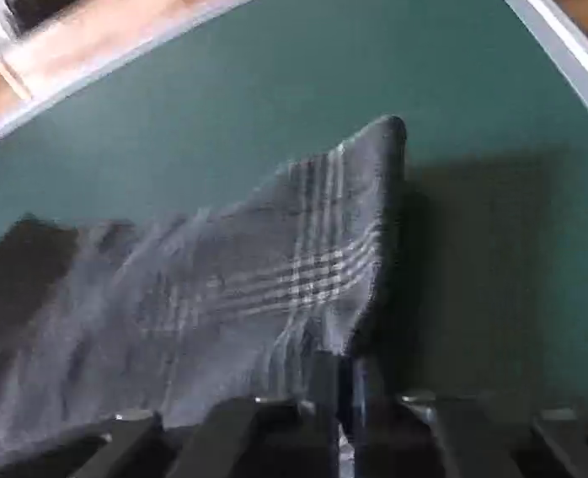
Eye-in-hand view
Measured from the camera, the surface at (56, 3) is 2176 mm away.
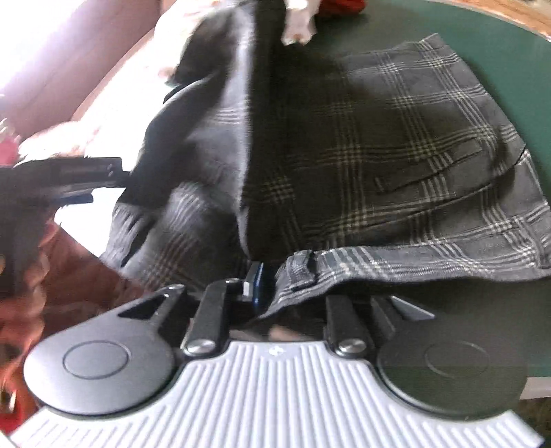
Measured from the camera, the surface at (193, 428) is 35 mm away.
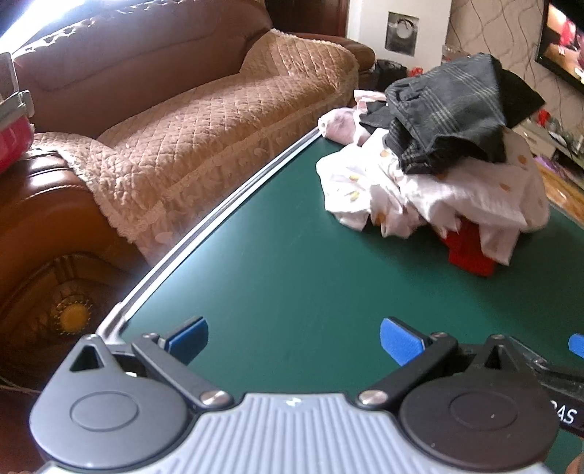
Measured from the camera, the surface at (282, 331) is 220 mm away.
